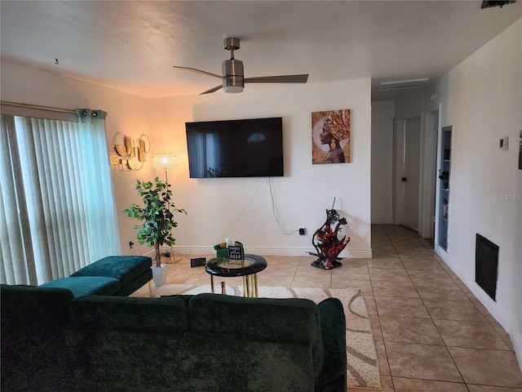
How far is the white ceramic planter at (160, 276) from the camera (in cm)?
379.5
